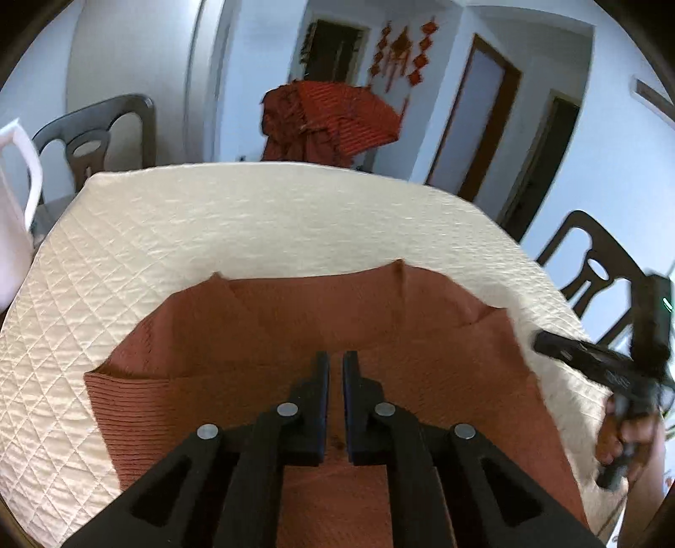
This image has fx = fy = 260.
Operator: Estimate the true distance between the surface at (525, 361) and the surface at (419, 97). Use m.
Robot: Roughly 2.563 m.
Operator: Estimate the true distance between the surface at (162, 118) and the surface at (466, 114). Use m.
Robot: Roughly 2.762 m.
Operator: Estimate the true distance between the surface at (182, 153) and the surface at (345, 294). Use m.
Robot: Roughly 0.914 m.
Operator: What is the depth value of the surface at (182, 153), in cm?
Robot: Roughly 74.7 cm.
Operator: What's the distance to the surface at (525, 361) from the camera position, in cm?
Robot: Roughly 23.5 cm.
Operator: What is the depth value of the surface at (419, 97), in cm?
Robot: Roughly 186.4 cm.
